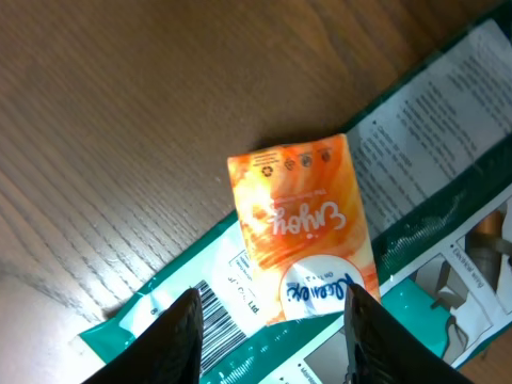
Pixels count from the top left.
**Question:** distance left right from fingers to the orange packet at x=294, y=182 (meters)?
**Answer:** Right by 0.012 m

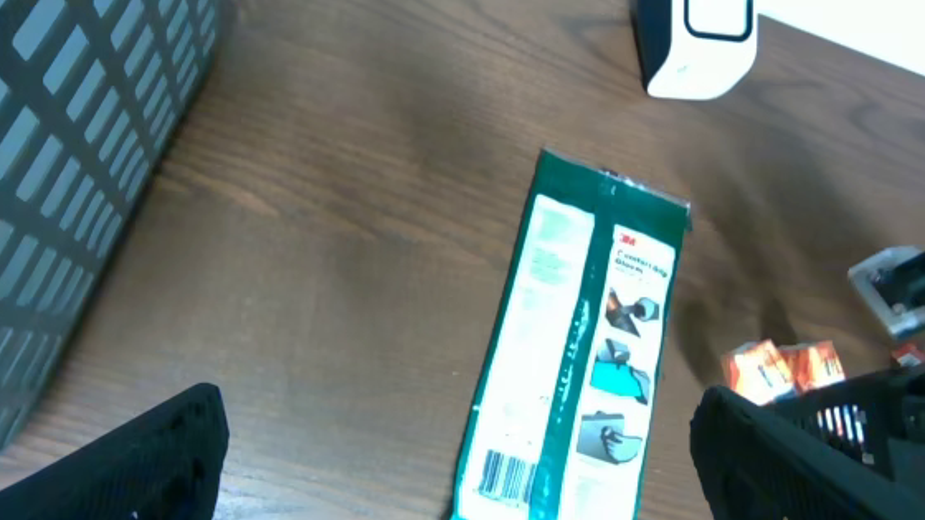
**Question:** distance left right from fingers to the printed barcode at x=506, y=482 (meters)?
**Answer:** Right by 0.033 m

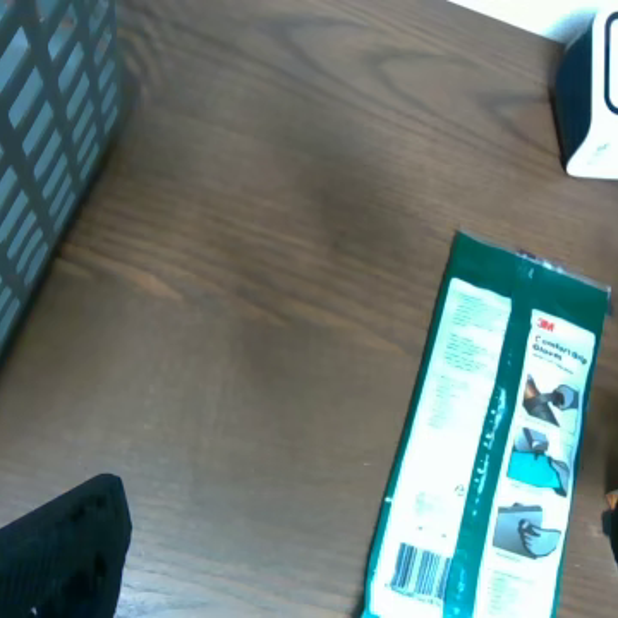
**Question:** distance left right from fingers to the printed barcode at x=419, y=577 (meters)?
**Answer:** Right by 0.033 m

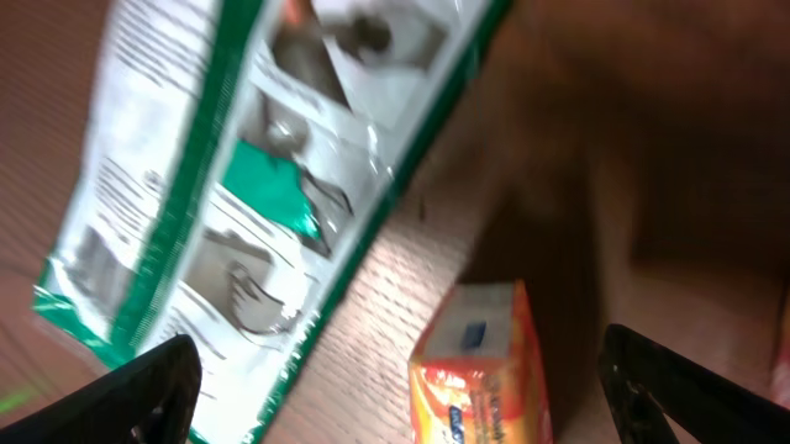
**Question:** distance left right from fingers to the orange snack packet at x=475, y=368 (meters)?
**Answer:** Right by 0.018 m

